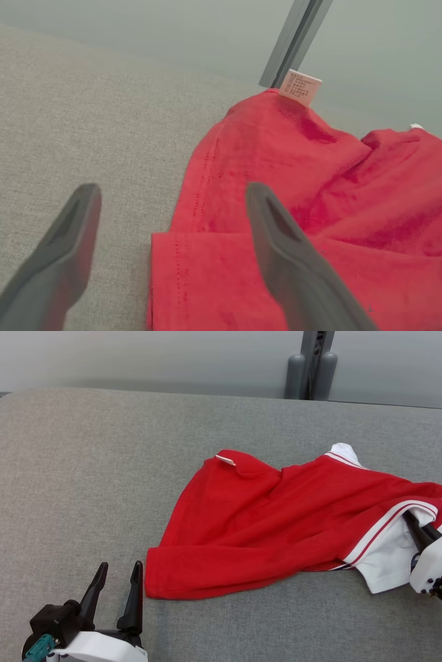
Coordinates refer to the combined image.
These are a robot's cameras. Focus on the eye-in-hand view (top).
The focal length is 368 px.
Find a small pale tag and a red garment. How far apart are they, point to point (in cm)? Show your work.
Small pale tag: pixel (301, 88), depth ≈ 28.3 cm
Red garment: pixel (371, 234), depth ≈ 23.2 cm
Difference in the image plane ≈ 10.5 cm
Depth difference = 28.3 − 23.2 = 5.1 cm
Distance = √(difference in the image plane² + depth difference²) = √(10.5² + 5.1²) = 11.7 cm
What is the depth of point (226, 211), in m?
0.229
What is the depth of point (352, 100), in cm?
80.2
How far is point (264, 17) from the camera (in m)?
0.691
